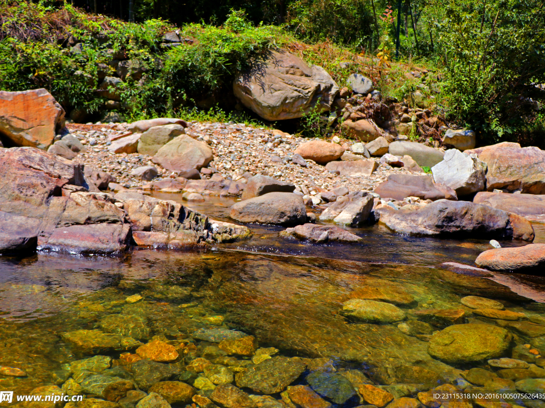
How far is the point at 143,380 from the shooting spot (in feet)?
6.64

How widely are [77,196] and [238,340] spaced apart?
2813 mm

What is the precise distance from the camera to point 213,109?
1084 cm

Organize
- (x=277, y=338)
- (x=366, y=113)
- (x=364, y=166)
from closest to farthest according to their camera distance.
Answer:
(x=277, y=338), (x=364, y=166), (x=366, y=113)

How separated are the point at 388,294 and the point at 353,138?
305 inches

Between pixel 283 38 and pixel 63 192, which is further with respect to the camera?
pixel 283 38

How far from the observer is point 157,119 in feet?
29.3

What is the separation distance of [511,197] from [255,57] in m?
6.95

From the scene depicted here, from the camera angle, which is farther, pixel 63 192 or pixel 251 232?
pixel 251 232

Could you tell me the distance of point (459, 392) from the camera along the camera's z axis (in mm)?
2080

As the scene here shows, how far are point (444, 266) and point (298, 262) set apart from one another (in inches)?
60.1

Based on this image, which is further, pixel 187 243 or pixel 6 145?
pixel 6 145

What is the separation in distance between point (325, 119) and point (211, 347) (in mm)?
9058

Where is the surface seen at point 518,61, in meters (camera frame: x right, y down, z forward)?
(5.81, -3.36, 9.49)

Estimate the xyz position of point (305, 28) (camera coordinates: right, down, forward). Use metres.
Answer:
(1.07, -5.73, 12.95)

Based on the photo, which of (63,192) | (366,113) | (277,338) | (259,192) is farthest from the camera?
(366,113)

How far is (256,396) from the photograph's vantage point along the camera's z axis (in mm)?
1981

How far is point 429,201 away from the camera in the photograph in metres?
7.06

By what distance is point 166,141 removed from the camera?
8.40m

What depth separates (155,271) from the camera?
3551mm

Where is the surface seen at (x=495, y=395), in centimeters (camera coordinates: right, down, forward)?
(115, 99, 207)

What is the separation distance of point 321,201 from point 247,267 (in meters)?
3.50

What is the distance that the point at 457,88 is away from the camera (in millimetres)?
10248
